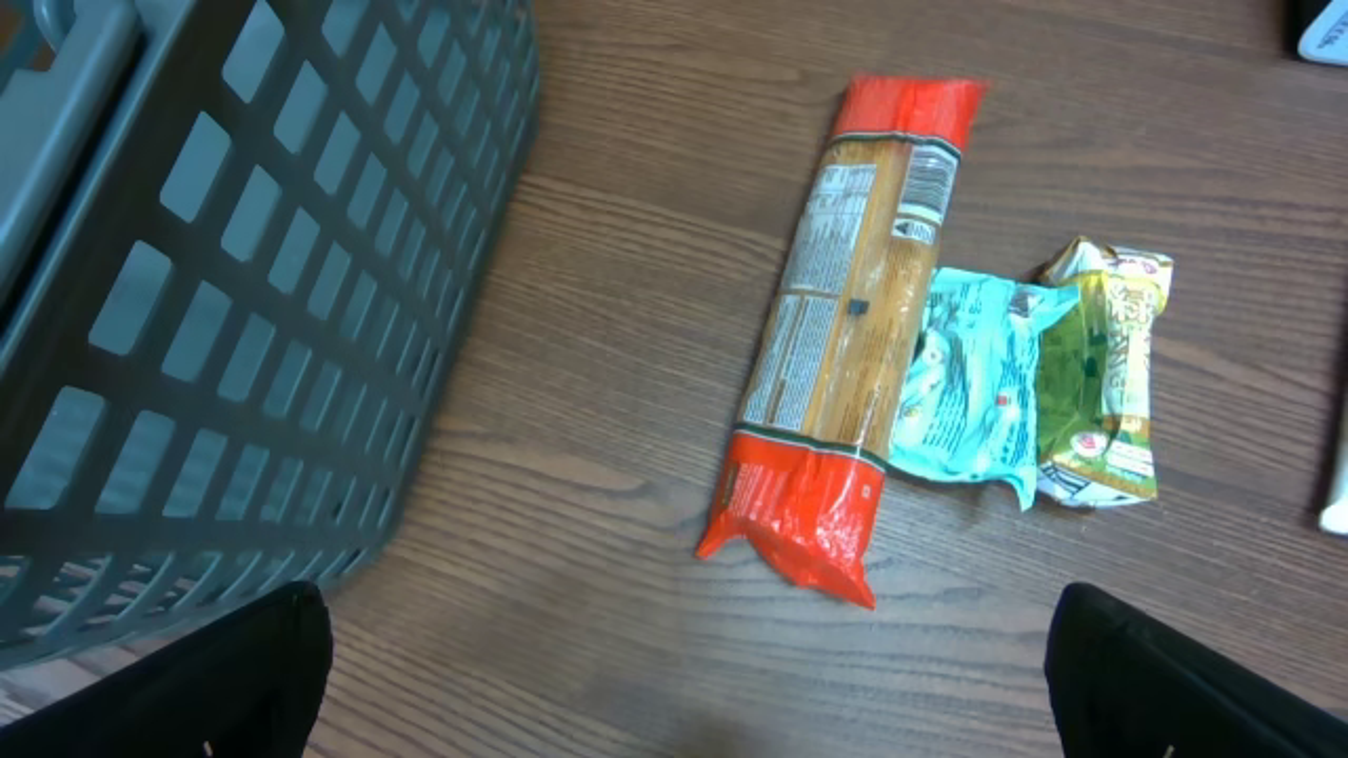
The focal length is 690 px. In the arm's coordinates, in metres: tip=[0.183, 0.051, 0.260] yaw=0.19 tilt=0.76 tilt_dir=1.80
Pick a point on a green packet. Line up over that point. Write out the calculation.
Green packet: pixel (1098, 466)
Spot straight below the gripper: (693, 603)
Gap right in the image ≈ 0.188 m
Gap up in the image ≈ 0.061 m
Image right, in the arm's axes = (cos(yaw), sin(yaw)) = (cos(0.19), sin(0.19)) = (0.982, 0.189)
Image up, in the arm's axes = (-sin(yaw), cos(yaw)) = (-0.189, 0.982)
Move = gap right × image right + gap up × image up = 0.188 × (0.982, 0.189) + 0.061 × (-0.189, 0.982) = (0.173, 0.095) m
Goal = tip + move = (0.183, 0.051) + (0.173, 0.095) = (0.356, 0.146) m
Length of the move = √(0.173² + 0.095²) = 0.197 m
Lined up to begin with (within 0.02 m)? 0.197 ≥ 0.02, so no
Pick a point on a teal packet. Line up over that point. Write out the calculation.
Teal packet: pixel (961, 439)
Spot straight below the gripper: (693, 603)
Gap right in the image ≈ 0.133 m
Gap up in the image ≈ 0.077 m
Image right, in the arm's axes = (cos(yaw), sin(yaw)) = (cos(0.19), sin(0.19)) = (0.982, 0.189)
Image up, in the arm's axes = (-sin(yaw), cos(yaw)) = (-0.189, 0.982)
Move = gap right × image right + gap up × image up = 0.133 × (0.982, 0.189) + 0.077 × (-0.189, 0.982) = (0.116, 0.101) m
Goal = tip + move = (0.183, 0.051) + (0.116, 0.101) = (0.299, 0.152) m
Length of the move = √(0.116² + 0.101²) = 0.154 m
Lined up to begin with (within 0.02 m)? 0.154 ≥ 0.02, so no
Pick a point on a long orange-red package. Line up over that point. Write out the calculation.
Long orange-red package: pixel (803, 474)
Spot straight below the gripper: (693, 603)
Gap right in the image ≈ 0.053 m
Gap up in the image ≈ 0.059 m
Image right, in the arm's axes = (cos(yaw), sin(yaw)) = (cos(0.19), sin(0.19)) = (0.982, 0.189)
Image up, in the arm's axes = (-sin(yaw), cos(yaw)) = (-0.189, 0.982)
Move = gap right × image right + gap up × image up = 0.053 × (0.982, 0.189) + 0.059 × (-0.189, 0.982) = (0.041, 0.068) m
Goal = tip + move = (0.183, 0.051) + (0.041, 0.068) = (0.224, 0.119) m
Length of the move = √(0.041² + 0.068²) = 0.079 m
Lined up to begin with (within 0.02 m)? 0.079 ≥ 0.02, so no
